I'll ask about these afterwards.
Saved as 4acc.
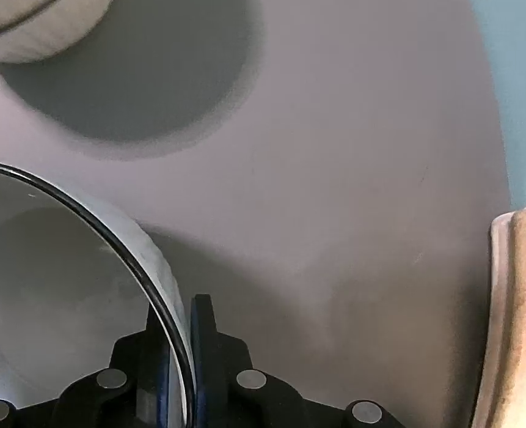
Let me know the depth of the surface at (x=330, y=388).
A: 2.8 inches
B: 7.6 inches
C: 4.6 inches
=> B
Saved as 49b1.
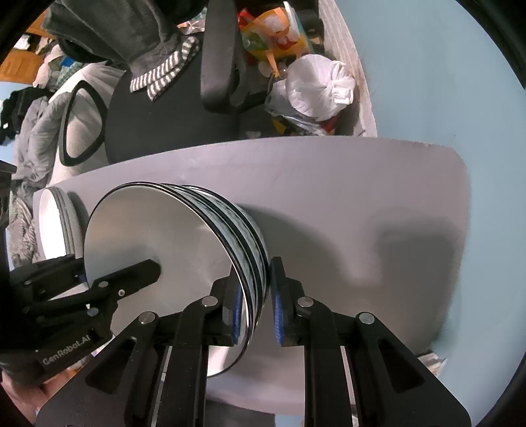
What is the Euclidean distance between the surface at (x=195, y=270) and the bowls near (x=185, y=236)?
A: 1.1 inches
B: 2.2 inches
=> A
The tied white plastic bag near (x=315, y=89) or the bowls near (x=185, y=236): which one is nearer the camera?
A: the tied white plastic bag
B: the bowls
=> B
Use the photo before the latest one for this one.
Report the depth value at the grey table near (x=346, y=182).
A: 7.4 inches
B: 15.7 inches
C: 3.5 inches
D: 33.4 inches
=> A
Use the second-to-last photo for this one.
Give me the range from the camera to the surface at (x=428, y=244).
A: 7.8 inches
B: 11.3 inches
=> A
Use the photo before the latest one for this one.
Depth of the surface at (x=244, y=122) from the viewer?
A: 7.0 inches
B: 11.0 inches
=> A
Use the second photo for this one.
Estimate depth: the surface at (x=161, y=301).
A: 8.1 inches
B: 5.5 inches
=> B
